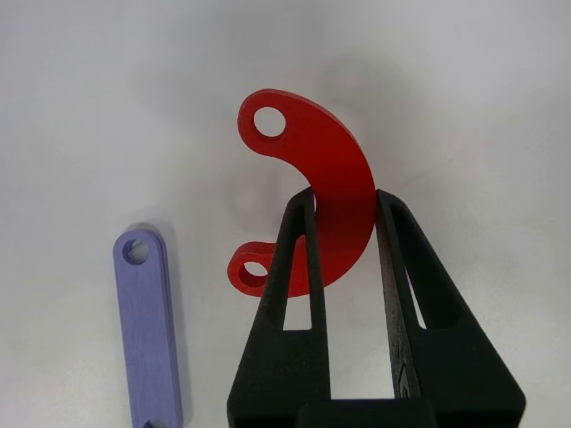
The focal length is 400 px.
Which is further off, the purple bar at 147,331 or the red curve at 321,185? the purple bar
